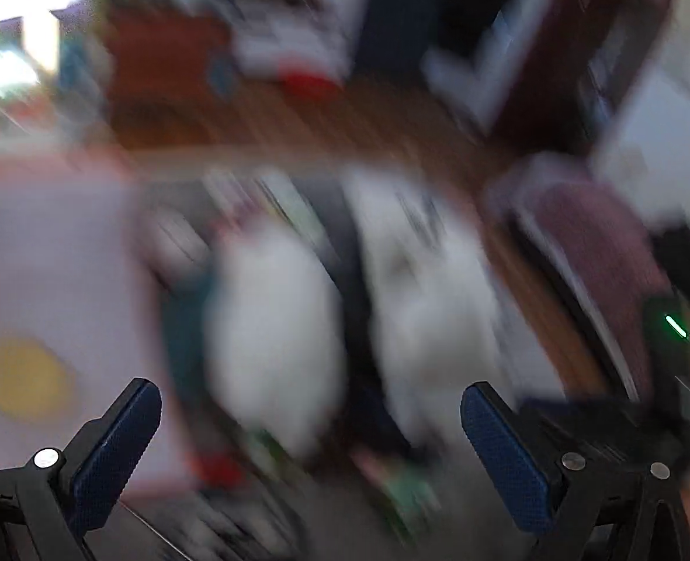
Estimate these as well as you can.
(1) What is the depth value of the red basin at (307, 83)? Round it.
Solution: ~1.79 m
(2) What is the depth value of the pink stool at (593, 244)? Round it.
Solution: ~1.20 m
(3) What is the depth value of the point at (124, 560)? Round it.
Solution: ~0.17 m
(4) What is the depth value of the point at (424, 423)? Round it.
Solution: ~0.36 m
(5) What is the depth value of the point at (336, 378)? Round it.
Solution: ~0.35 m
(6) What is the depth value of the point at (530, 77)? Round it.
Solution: ~2.14 m
